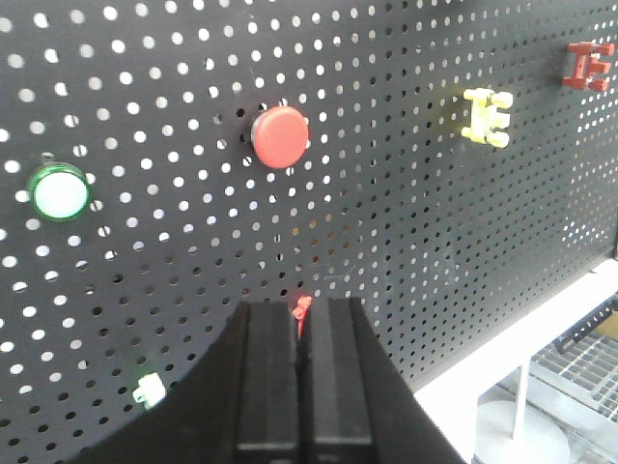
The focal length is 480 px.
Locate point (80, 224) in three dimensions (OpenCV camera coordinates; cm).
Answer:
(-12.0, 0.8, 26.4)

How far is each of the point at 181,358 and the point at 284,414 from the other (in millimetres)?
275

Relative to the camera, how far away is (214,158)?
29.6 cm

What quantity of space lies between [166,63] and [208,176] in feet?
0.232

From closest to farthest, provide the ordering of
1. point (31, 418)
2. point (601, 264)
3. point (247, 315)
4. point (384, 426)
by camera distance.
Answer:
point (384, 426), point (247, 315), point (31, 418), point (601, 264)

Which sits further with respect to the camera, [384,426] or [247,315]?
[247,315]

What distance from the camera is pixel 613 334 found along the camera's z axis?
4.648 feet

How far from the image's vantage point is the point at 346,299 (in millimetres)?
108

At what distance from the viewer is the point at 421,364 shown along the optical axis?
507 mm

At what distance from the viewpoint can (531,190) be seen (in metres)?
0.524

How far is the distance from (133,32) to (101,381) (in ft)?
0.687

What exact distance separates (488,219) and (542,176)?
0.093 meters

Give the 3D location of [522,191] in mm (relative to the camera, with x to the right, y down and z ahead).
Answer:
(243, -21, 516)

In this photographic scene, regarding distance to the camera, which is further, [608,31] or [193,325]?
[608,31]

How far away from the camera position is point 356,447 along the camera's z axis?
0.068 meters

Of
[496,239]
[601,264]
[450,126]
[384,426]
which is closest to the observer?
[384,426]

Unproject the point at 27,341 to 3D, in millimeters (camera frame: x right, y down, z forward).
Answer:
(-151, 73, 268)

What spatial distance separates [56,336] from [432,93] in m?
0.321

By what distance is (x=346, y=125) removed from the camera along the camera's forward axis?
1.137ft

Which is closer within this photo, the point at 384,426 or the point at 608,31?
the point at 384,426

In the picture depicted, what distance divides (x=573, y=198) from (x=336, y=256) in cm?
37.3

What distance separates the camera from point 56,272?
10.43 inches

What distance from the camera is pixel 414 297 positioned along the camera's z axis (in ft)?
1.515
